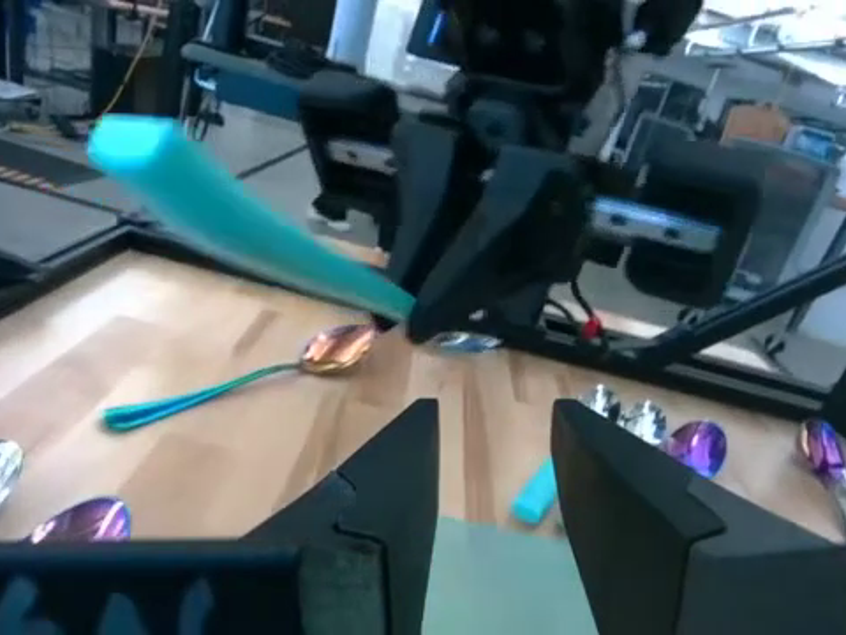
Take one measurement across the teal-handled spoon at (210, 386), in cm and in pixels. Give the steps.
Actual size ≈ 20.0 cm
Edges: (102, 417), (372, 340)
Apparent size = √((372 − 102)² + (417 − 340)²) = 281 px
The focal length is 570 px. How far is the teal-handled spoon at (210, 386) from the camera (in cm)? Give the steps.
Depth = focal length × actual size / apparent size = 570 × 20.0 / 281 = 40.6 cm
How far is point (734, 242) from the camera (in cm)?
19.2
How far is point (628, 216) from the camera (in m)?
0.21
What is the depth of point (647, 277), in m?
0.22
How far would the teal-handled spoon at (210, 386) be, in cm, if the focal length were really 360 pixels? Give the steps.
Depth = focal length × actual size / apparent size = 360 × 20.0 / 281 = 25.6 cm
